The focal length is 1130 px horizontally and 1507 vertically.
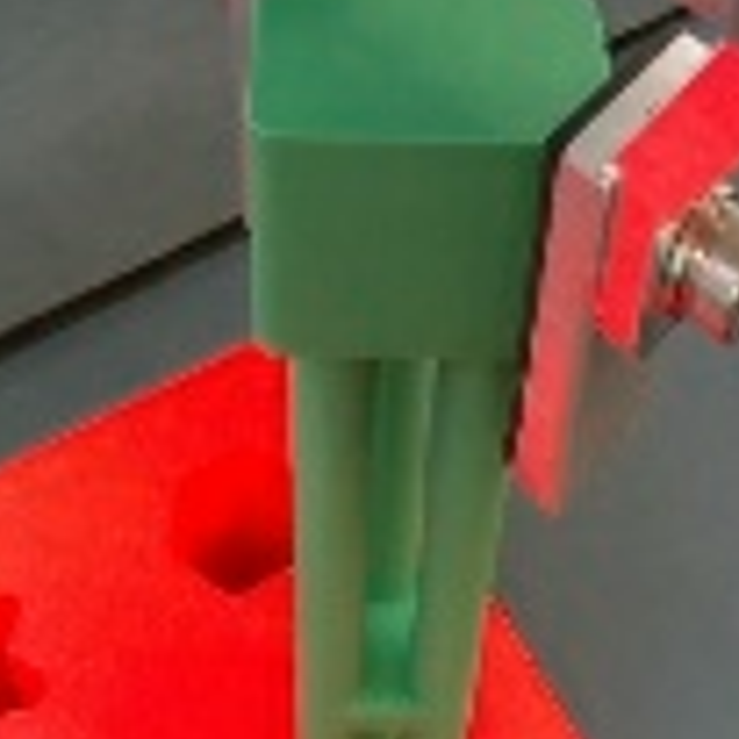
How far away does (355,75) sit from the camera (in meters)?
0.131

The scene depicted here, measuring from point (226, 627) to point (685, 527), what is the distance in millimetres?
152

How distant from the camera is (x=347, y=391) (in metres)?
0.153

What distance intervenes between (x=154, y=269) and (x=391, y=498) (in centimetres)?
22.2

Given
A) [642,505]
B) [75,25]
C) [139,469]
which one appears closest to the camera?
[139,469]

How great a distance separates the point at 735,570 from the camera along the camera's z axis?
12.87 inches

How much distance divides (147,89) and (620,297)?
0.948 feet

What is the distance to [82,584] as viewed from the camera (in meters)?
0.259

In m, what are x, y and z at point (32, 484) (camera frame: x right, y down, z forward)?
(-0.083, 0.021, 0.274)

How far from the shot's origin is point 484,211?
130mm

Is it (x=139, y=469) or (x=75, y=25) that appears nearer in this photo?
(x=139, y=469)

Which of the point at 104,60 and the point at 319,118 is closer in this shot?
the point at 319,118

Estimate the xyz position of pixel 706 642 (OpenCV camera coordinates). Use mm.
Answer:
(95, 58, 313)

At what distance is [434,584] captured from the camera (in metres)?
0.173

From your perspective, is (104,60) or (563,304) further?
(104,60)

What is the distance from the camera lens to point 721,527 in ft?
1.102

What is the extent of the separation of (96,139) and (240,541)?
132 mm

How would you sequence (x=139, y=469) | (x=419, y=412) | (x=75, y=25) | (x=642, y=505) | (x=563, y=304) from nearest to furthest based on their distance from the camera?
(x=563, y=304)
(x=419, y=412)
(x=139, y=469)
(x=642, y=505)
(x=75, y=25)

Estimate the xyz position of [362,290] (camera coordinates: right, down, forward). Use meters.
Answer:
(-0.001, -0.007, 0.136)

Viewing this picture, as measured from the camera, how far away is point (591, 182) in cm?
11.7

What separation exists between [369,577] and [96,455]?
0.108 metres

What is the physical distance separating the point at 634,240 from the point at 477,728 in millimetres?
141

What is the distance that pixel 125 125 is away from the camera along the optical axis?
381 millimetres
